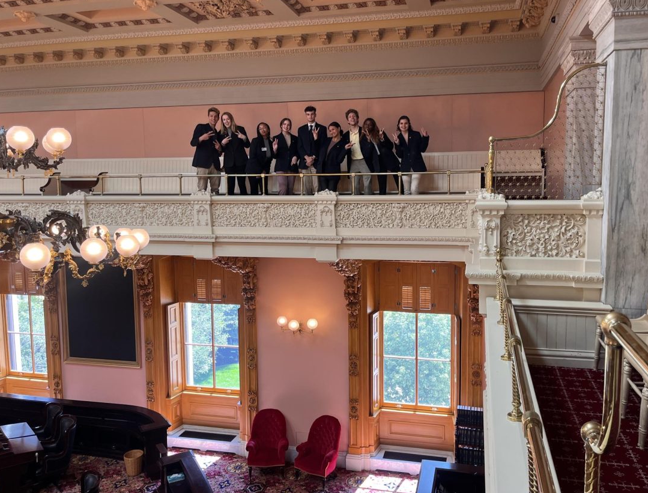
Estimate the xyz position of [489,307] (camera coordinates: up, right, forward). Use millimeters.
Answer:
(-620, 1688, 5627)

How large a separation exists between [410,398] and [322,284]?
2954mm

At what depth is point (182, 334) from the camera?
494 inches

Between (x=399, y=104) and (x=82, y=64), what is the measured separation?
23.8 feet

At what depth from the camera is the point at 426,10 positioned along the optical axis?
989 centimetres

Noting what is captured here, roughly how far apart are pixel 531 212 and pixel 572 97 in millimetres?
2735

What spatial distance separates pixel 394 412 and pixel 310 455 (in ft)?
6.33

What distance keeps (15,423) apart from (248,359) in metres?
4.68

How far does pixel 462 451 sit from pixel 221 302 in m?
5.93

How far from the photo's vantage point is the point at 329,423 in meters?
10.7

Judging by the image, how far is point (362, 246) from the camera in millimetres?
8434

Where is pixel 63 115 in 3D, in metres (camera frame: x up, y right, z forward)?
(3.08, -6.12, 13.15)

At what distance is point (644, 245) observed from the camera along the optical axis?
5.47 meters

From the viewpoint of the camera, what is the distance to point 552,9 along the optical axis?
28.0 feet

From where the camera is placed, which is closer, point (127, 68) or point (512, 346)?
point (512, 346)

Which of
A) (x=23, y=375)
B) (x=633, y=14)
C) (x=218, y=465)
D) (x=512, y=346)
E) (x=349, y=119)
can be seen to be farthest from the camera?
(x=23, y=375)

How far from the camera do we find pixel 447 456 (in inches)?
428

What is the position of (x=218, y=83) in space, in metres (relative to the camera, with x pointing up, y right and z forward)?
(3.50, -2.27, 11.92)

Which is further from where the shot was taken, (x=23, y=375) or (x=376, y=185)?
(x=23, y=375)

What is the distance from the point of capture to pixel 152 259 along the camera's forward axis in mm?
11783

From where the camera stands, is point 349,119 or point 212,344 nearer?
point 349,119

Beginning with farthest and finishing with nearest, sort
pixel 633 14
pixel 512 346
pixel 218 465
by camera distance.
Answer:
1. pixel 218 465
2. pixel 633 14
3. pixel 512 346

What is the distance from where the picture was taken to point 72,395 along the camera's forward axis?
12.8m
